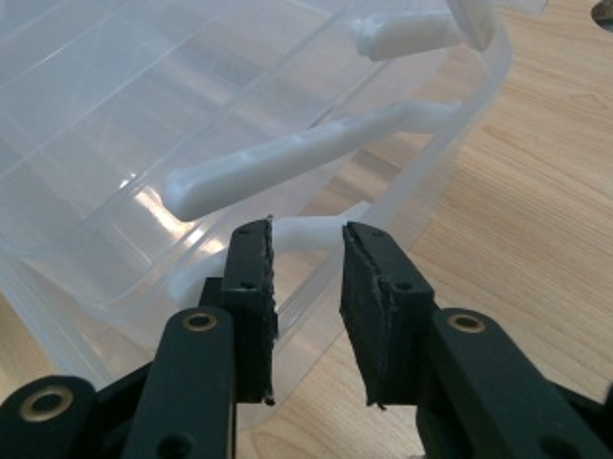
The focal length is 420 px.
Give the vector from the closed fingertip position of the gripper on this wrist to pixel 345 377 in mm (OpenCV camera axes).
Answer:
(18, 61, 78)

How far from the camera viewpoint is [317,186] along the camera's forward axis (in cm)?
25.0

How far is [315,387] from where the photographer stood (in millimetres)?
189

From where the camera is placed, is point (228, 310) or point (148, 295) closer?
point (228, 310)

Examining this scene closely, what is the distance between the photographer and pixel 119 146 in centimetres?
27.2

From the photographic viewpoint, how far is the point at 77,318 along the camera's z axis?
21.2 centimetres

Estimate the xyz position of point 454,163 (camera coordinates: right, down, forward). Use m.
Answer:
(0.087, -0.039, 0.254)

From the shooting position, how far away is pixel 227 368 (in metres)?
0.060

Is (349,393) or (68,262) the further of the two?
(68,262)

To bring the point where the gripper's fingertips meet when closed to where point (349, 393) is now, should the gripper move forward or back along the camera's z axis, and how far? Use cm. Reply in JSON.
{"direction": "forward", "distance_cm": 7.5}

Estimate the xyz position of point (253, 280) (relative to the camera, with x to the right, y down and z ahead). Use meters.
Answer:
(-0.010, 0.010, 0.079)

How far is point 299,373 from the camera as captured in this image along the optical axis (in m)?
0.189

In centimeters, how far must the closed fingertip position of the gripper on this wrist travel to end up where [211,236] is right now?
13.4

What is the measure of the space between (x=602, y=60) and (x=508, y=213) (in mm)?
151

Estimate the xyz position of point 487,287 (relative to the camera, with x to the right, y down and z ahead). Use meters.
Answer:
(0.088, 0.029, 0.212)

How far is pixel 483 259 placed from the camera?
0.220 m

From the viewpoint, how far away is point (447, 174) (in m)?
0.246

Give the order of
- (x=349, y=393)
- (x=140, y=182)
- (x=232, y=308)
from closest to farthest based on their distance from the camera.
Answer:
(x=232, y=308)
(x=349, y=393)
(x=140, y=182)

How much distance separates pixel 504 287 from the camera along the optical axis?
0.694 feet

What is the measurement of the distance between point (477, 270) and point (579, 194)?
0.078 meters

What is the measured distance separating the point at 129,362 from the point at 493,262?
18.9 centimetres

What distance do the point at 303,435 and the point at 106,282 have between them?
0.433 ft

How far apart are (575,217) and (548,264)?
3.5cm

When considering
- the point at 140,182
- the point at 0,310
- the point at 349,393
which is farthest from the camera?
the point at 140,182

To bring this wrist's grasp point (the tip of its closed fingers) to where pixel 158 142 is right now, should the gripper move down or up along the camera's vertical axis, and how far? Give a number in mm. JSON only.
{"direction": "up", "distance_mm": 65}

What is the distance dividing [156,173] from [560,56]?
285mm
